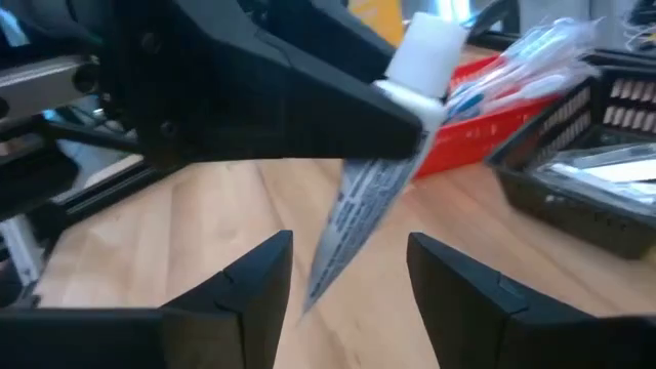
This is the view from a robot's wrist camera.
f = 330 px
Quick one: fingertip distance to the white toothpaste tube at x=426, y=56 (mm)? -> approximately 59 millimeters
